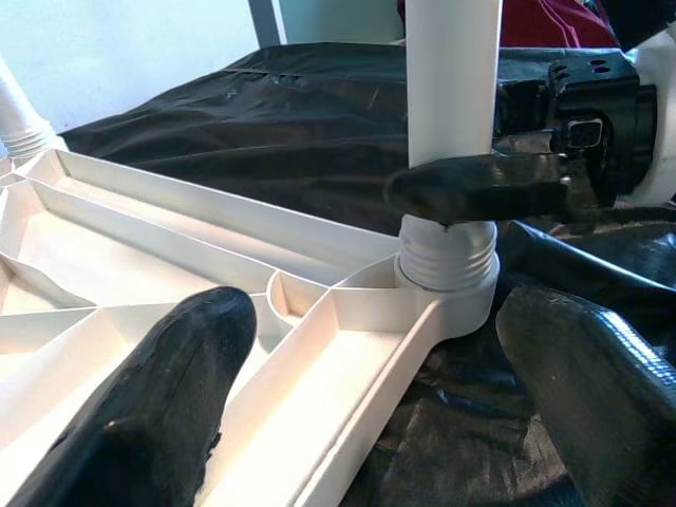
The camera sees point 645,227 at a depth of 0.265 metres.
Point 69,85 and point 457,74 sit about 0.623 metres from each other.
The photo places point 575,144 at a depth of 0.163 metres.
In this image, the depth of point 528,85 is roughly 0.185 metres.
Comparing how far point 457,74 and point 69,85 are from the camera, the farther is point 69,85.
